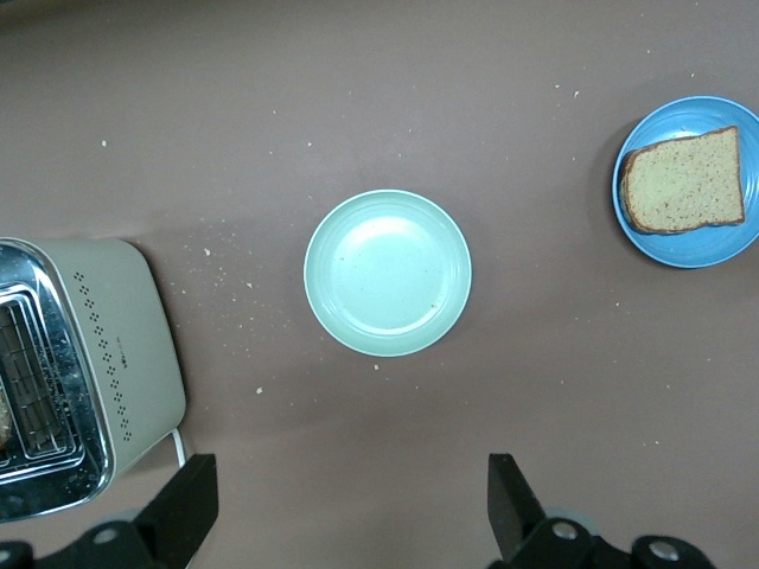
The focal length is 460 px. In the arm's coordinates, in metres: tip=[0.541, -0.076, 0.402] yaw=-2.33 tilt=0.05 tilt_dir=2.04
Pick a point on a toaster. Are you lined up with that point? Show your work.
Toaster: pixel (93, 391)
Where the gripper would land: (380, 297)
Error right in the image ≈ -0.248 m
Error up in the image ≈ -0.052 m
Image right, in the arm's axes = (cos(yaw), sin(yaw)) = (cos(-2.33), sin(-2.33)) = (-0.688, -0.725)
Image up, in the arm's axes = (-sin(yaw), cos(yaw)) = (0.725, -0.688)
Move = error right · image right + error up · image up = -0.248 · (-0.688, -0.725) + (-0.052) · (0.725, -0.688) = (0.133, 0.216) m
Goal = tip + move = (0.541, -0.076) + (0.133, 0.216) = (0.674, 0.140) m
Length of the move = √(0.133² + 0.216²) = 0.254 m
Lined up (within 0.02 m)? 0.254 ≥ 0.02, so no
